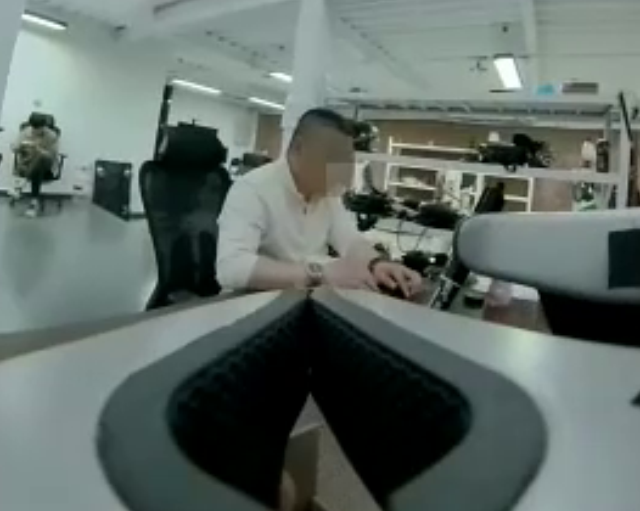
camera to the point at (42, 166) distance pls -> 352.5 cm
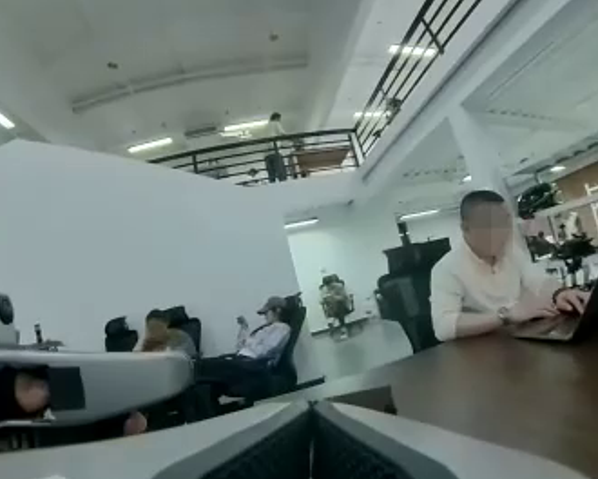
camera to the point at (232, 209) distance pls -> 278.3 cm
